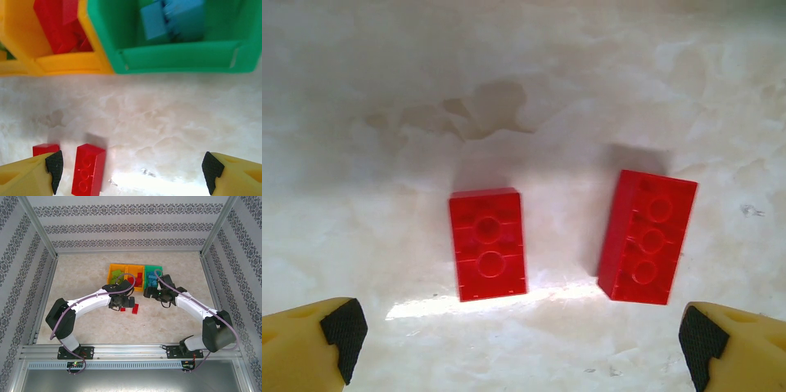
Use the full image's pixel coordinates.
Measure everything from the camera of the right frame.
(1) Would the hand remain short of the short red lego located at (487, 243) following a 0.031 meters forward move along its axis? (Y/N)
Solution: Y
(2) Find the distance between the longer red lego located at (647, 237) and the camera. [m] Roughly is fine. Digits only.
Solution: 0.16
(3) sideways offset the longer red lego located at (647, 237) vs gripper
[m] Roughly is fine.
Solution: right by 0.06
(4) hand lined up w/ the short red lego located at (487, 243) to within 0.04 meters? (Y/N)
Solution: Y
